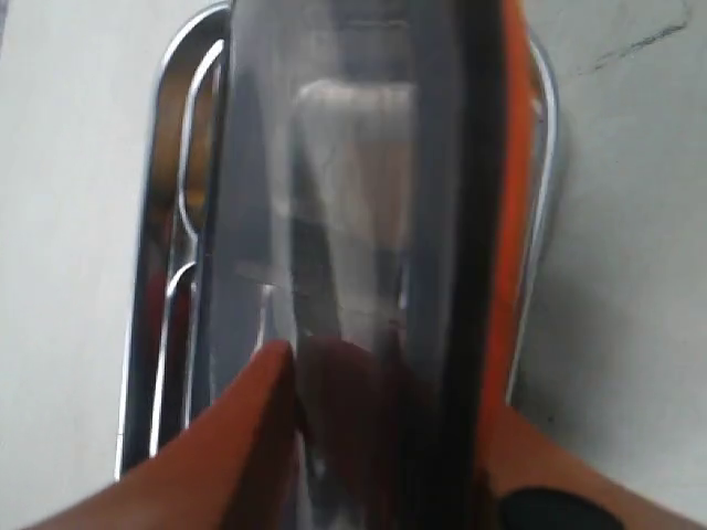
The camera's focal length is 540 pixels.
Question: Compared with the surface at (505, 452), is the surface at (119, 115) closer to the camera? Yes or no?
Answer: No

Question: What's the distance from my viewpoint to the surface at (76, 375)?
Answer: 33.6 centimeters, roughly.

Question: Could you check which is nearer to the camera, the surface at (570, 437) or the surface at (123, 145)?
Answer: Looks like the surface at (570, 437).

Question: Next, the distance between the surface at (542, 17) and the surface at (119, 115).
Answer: It comes to 22.2 centimeters.

